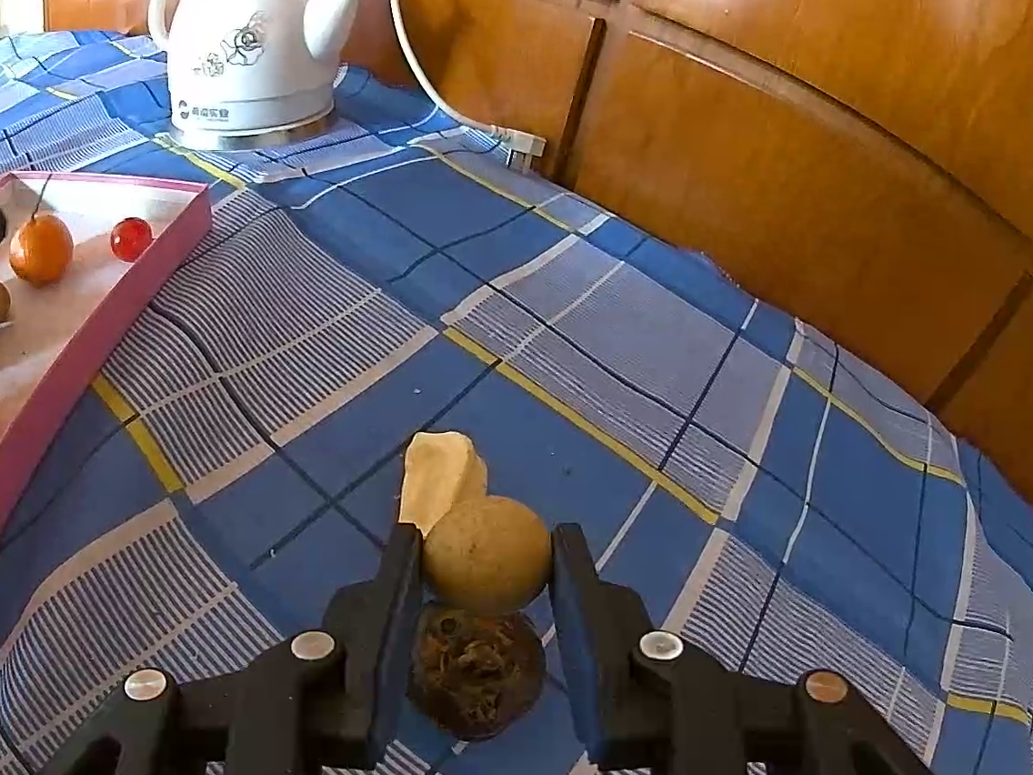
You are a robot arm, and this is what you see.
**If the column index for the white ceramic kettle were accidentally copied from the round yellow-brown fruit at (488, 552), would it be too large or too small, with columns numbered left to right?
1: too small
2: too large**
2

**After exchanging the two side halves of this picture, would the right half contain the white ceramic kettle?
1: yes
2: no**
1

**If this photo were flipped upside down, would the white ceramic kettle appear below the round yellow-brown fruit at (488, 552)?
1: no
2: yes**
2

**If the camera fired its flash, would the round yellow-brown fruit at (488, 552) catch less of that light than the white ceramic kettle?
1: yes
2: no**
2

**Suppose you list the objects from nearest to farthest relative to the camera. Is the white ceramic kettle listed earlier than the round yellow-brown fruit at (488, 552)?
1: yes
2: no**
2

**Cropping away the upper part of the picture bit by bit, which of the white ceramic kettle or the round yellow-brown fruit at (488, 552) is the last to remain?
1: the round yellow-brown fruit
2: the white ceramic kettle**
1

